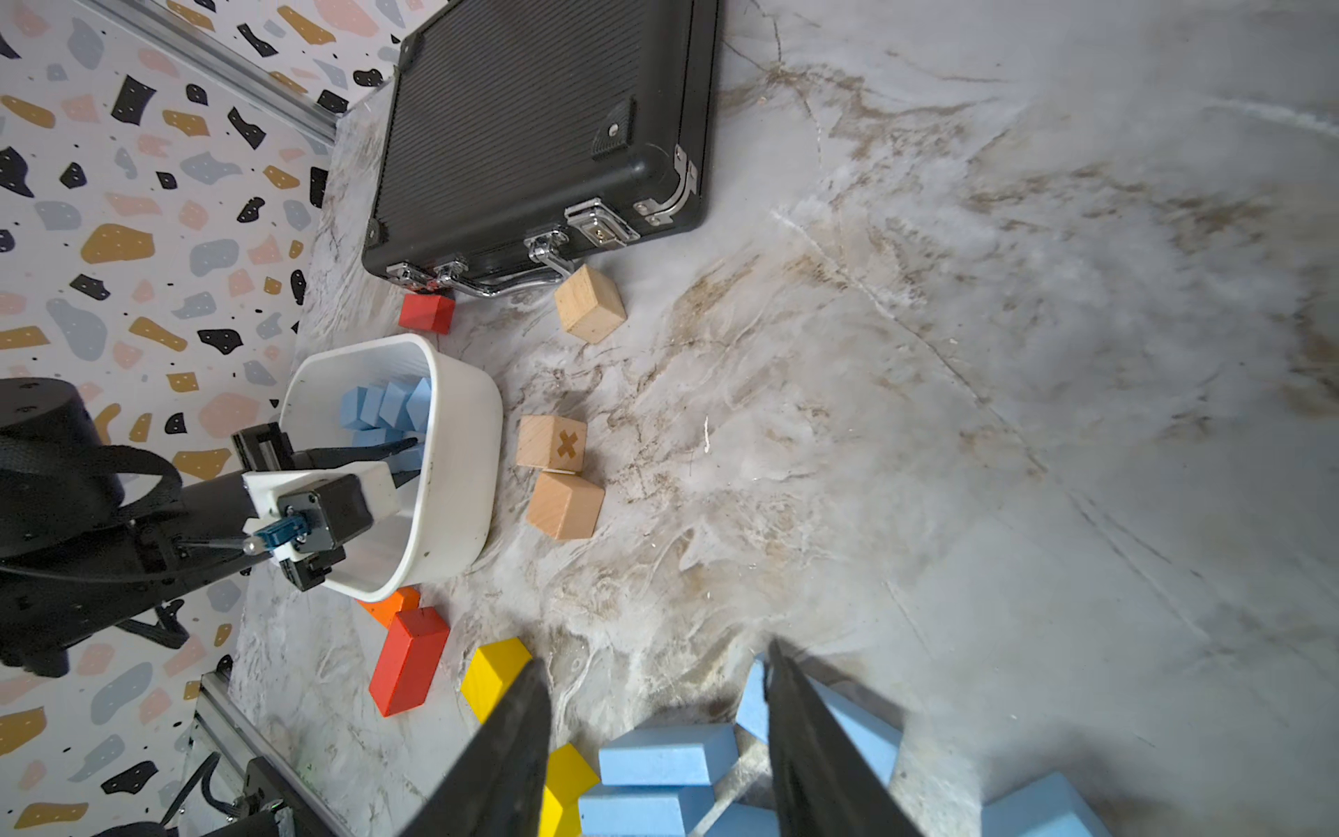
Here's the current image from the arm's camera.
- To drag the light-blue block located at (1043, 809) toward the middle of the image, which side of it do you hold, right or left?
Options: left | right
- left
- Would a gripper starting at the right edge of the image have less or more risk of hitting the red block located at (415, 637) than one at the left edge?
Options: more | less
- less
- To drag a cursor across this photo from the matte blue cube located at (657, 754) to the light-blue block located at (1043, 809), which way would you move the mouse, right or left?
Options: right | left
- right
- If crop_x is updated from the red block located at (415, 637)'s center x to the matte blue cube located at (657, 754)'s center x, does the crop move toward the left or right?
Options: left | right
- right
